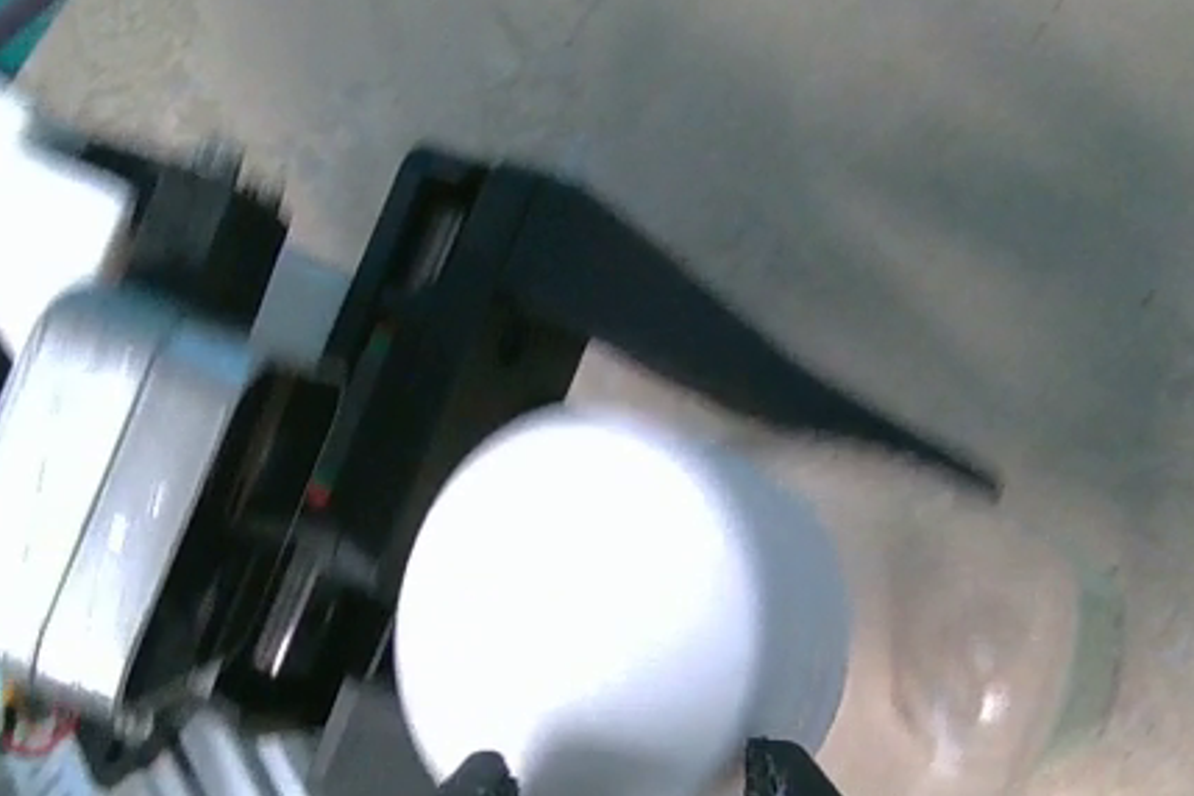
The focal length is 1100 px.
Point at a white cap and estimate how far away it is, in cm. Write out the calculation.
Pixel: (624, 605)
Endpoints: (409, 562), (836, 704)
Span in pixels = √((836 − 409)² + (704 − 562)²) = 450 px
True span ≈ 4.2 cm
Distance from the camera = focal length × true span ÷ span in pixels = 1100 × 4.2 ÷ 450 = 10.3 cm
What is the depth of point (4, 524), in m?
0.11
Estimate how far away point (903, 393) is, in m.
0.29
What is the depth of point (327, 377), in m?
0.14
